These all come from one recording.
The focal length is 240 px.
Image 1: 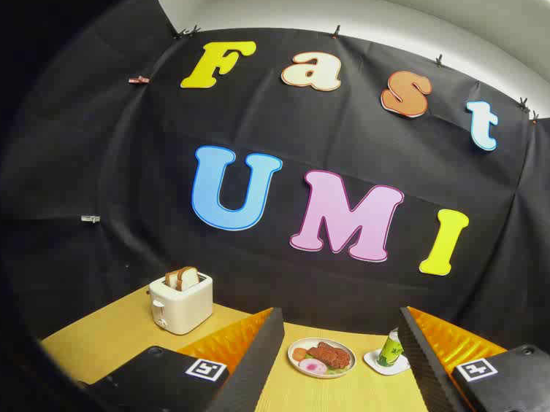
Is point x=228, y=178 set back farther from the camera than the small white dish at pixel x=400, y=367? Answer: Yes.
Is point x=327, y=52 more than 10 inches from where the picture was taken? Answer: Yes.
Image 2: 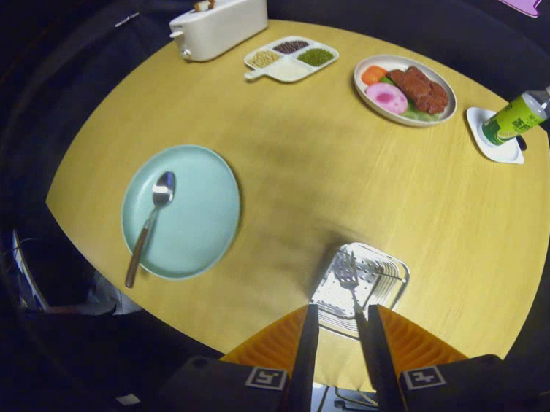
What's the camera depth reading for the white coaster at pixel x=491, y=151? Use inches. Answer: Approximately 11.6 inches.
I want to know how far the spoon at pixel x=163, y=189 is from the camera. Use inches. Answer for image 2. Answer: Approximately 14.2 inches.
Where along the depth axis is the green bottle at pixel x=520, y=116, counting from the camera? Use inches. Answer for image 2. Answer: Approximately 7.7 inches.
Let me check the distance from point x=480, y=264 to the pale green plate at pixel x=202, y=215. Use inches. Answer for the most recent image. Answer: Approximately 17.2 inches.
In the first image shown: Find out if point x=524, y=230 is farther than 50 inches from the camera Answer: No.
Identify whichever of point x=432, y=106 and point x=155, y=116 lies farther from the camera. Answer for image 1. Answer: Point x=155, y=116.
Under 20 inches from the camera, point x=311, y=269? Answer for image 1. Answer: No.
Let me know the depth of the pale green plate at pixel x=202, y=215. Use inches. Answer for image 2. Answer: Approximately 13.5 inches.
